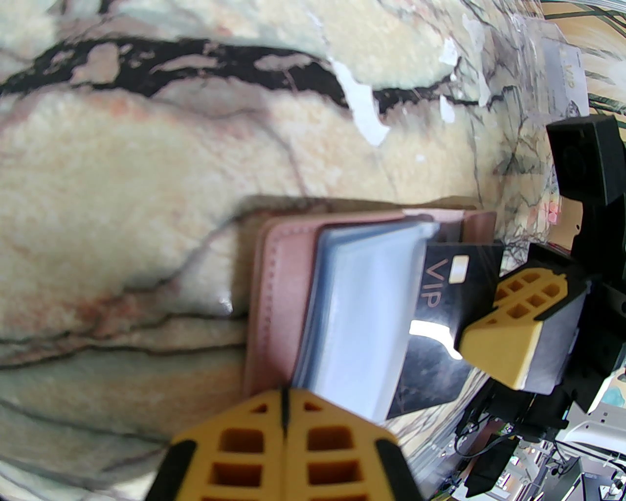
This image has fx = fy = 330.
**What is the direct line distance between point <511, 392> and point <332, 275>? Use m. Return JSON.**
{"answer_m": 0.429}

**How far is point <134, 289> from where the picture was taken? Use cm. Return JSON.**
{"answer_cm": 6.3}

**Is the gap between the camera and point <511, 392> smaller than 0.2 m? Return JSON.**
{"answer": false}

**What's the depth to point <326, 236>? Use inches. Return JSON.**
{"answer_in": 3.2}

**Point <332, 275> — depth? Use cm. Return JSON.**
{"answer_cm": 8.3}

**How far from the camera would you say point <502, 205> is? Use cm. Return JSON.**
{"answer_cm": 18.9}

